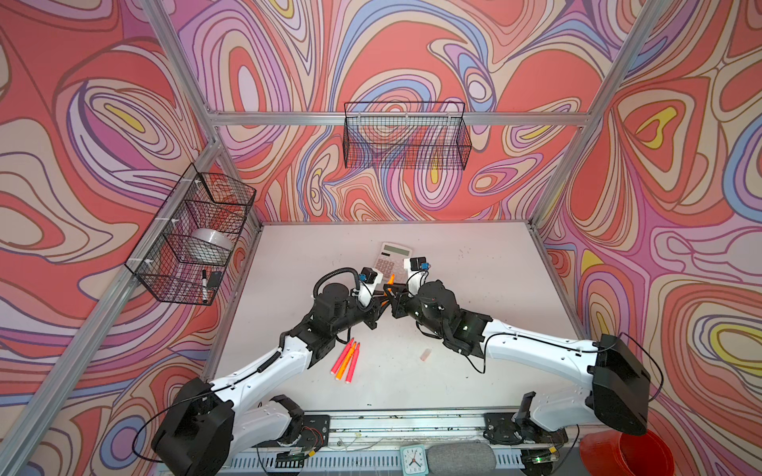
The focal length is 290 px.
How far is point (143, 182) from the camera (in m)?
0.68
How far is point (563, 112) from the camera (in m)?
0.94
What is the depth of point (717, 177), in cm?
58.7
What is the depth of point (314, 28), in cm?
77.3
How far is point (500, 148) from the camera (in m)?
1.04
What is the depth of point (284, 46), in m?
0.80
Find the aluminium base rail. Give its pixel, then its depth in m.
(371, 442), 0.735 m
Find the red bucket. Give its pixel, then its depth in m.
(649, 452), 0.624 m
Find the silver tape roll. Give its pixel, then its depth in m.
(206, 246), 0.709 m
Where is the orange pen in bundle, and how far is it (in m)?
(350, 352), 0.869 m
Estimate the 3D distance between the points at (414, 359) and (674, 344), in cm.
62.0
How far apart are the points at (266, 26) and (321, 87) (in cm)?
19.2
